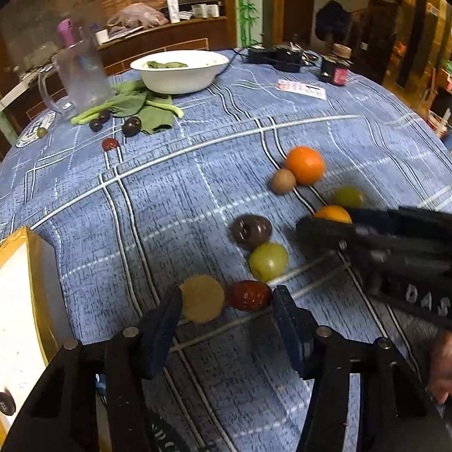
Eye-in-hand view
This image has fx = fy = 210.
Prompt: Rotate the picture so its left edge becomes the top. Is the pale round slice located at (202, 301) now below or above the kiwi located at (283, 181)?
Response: above

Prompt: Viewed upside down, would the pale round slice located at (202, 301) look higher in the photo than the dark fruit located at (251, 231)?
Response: yes

